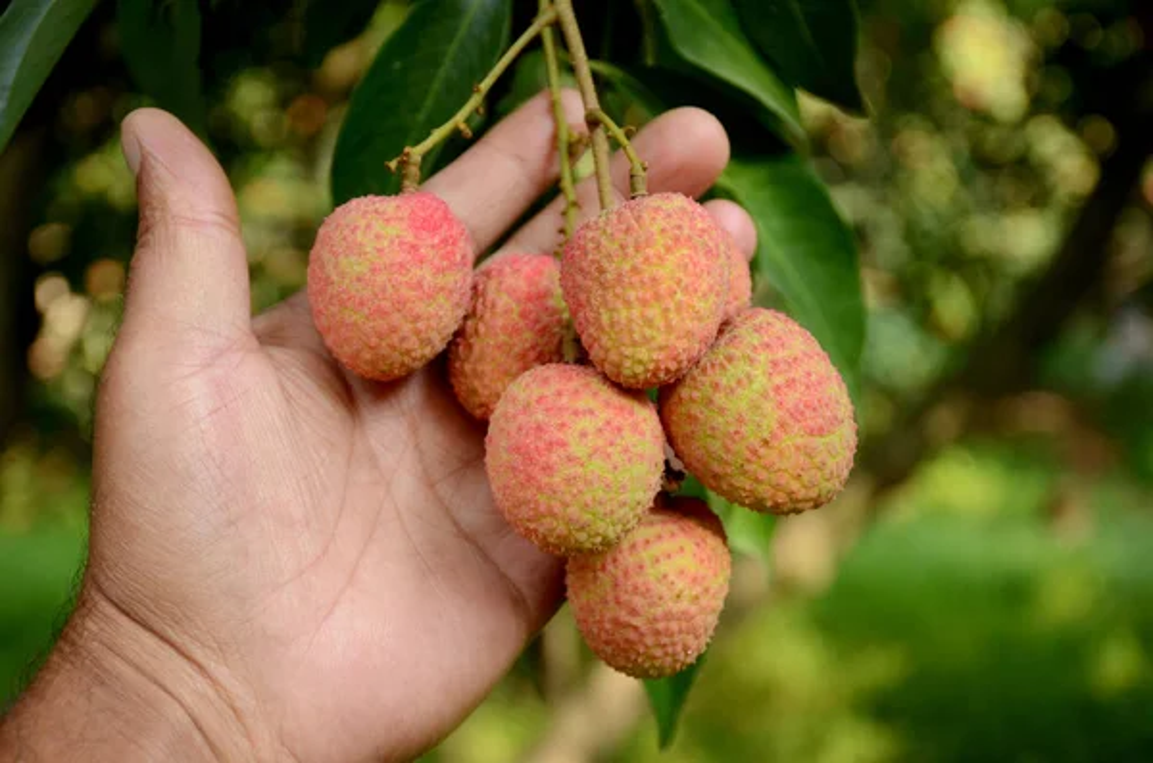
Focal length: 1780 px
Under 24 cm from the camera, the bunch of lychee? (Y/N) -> N
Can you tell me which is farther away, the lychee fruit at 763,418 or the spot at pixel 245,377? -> the spot at pixel 245,377
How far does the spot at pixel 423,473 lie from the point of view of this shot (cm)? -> 41.7 cm
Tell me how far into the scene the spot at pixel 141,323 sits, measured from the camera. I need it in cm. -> 38.5 cm
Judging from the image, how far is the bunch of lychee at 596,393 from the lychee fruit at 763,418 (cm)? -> 3.2 cm
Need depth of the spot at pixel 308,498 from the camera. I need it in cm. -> 39.9 cm
